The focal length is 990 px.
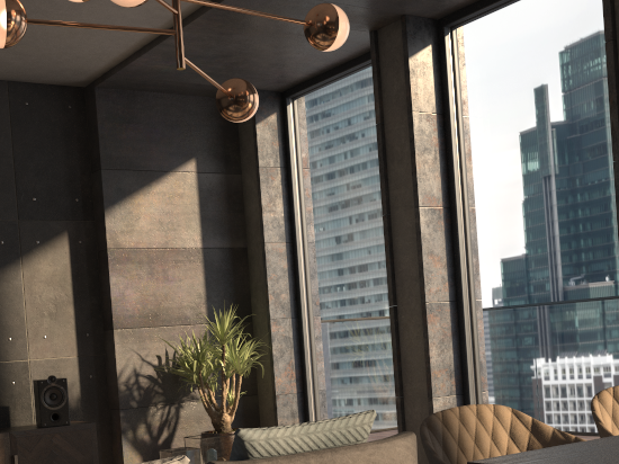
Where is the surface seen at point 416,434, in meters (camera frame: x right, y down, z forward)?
(0.70, 1.30, 6.32)

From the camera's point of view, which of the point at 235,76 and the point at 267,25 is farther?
the point at 235,76

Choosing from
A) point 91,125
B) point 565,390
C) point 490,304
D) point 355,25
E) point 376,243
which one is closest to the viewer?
point 565,390

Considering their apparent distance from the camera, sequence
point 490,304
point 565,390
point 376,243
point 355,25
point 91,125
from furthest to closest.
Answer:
point 91,125, point 376,243, point 355,25, point 490,304, point 565,390

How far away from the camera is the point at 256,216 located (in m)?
8.03

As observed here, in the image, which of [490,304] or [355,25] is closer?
[490,304]

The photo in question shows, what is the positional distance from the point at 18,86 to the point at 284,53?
200cm

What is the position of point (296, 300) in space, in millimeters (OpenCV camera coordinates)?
(-103, 547, 7958)

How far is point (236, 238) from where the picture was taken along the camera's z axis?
812 centimetres

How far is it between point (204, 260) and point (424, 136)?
7.73ft

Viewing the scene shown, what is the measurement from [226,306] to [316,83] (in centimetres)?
187

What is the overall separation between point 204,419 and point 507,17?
3780mm

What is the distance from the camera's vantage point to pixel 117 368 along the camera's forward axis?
7.41 meters

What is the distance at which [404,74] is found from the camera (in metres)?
6.46

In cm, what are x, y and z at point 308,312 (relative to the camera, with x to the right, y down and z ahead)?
(0, 64, 788)

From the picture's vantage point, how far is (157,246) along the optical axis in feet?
25.3

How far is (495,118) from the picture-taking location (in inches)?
242

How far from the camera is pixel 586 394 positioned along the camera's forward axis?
549 cm

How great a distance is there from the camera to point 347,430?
125 inches

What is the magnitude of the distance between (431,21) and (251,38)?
1172mm

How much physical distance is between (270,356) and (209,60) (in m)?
2.29

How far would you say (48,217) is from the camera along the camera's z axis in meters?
7.49
